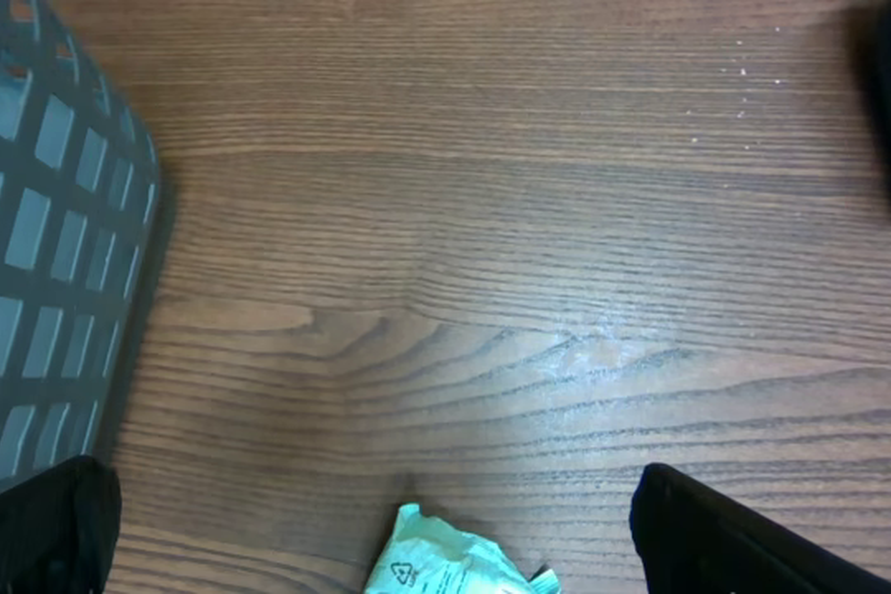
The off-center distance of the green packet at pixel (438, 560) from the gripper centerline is 3.0 centimeters right.
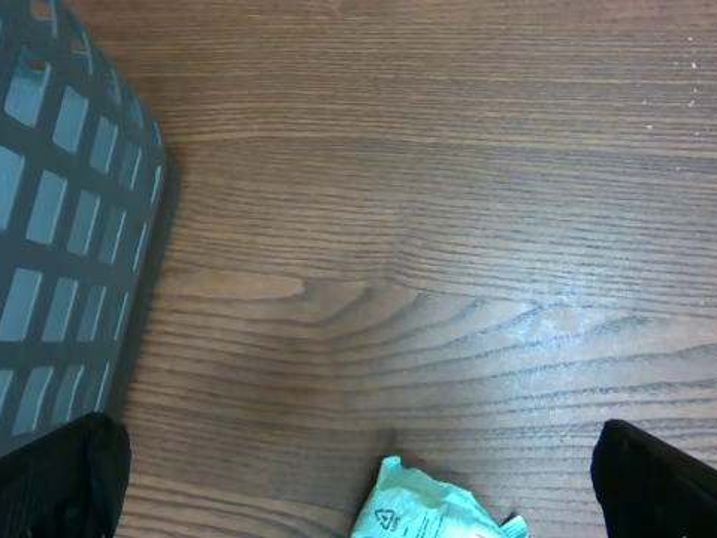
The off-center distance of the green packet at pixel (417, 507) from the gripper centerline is 3.0 centimeters right.
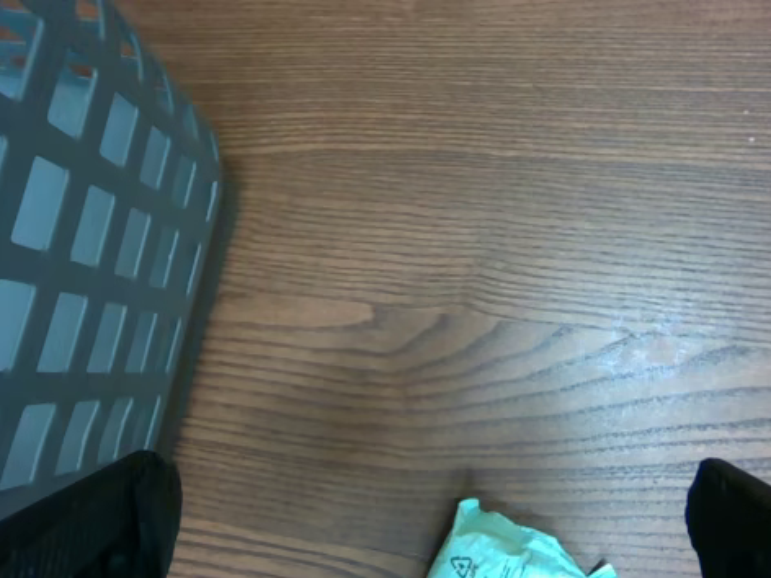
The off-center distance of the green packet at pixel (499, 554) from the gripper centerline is 3.1 centimeters right.
